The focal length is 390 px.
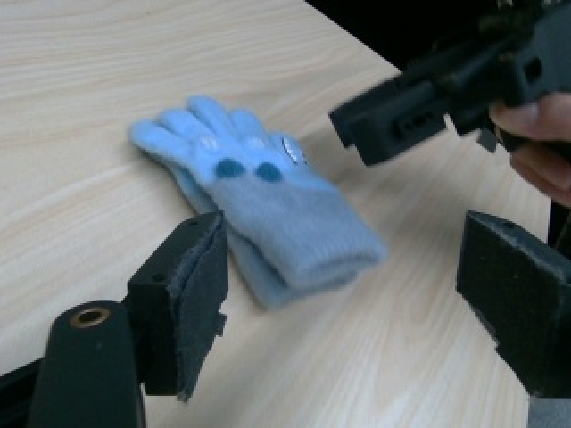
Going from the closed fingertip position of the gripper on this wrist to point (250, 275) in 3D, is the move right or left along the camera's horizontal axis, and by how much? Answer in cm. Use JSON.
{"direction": "left", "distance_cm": 3.1}

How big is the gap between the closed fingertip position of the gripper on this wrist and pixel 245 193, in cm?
7.2

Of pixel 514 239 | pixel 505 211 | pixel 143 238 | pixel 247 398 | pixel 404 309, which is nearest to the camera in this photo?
pixel 514 239

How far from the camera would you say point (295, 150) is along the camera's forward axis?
221 mm

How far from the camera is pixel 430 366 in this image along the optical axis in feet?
0.591

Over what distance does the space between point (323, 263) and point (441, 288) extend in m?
0.099

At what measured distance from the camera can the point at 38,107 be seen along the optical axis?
0.195 metres

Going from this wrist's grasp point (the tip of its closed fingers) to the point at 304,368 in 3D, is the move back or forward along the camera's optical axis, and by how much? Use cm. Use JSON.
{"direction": "forward", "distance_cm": 4.5}

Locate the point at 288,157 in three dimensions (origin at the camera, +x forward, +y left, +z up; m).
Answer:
(0.213, -0.002, 0.031)

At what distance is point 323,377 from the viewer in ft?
0.516

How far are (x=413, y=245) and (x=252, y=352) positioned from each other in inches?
5.05

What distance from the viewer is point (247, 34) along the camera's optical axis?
1.107 ft

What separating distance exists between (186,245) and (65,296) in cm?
8.6

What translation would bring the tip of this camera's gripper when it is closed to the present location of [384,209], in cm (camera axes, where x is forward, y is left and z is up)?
(13.6, -4.8, 1.0)

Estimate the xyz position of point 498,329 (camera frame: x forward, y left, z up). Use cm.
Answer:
(8.1, -4.7, -2.5)

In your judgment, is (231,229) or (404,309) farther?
(404,309)

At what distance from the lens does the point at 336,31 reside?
43.4 cm

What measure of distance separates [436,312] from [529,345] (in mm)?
140

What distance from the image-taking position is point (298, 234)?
162mm

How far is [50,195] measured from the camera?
16.7cm

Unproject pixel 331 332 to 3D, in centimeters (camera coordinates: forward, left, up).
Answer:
(17.2, -2.1, -5.3)

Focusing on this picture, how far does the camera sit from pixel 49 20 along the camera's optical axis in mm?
244

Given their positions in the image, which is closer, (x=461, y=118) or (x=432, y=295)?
(x=461, y=118)

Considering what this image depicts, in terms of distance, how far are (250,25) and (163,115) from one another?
0.615 feet

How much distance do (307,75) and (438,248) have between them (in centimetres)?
18.5

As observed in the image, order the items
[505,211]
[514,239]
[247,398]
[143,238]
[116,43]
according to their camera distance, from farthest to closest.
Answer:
[505,211]
[116,43]
[143,238]
[247,398]
[514,239]

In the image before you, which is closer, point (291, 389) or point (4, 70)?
point (291, 389)
